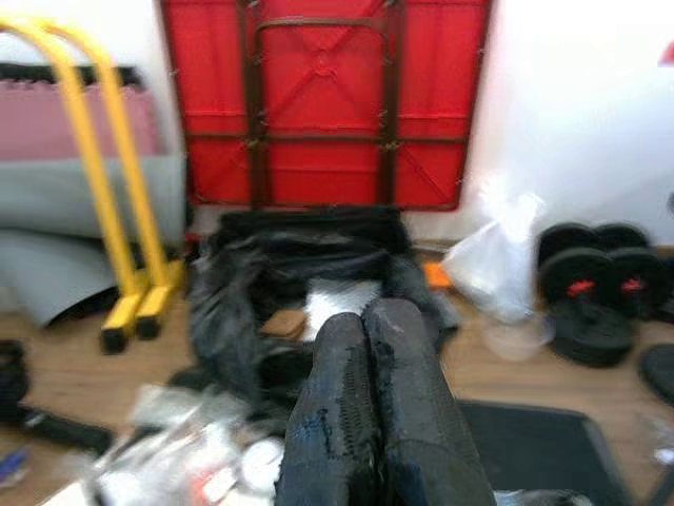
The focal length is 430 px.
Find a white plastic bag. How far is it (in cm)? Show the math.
Location: (490, 266)
Edges: (486, 311), (495, 192)
Size in the image = sqrt((495 - 486)^2 + (311 - 192)^2) = 119 px
Real size ≈ 35.3 cm
Depth = focal length * real size / size in the image = 430 * 35.3 / 119 = 127.6 cm
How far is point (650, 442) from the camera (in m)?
0.869
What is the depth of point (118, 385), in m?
0.969
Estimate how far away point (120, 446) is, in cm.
83.6
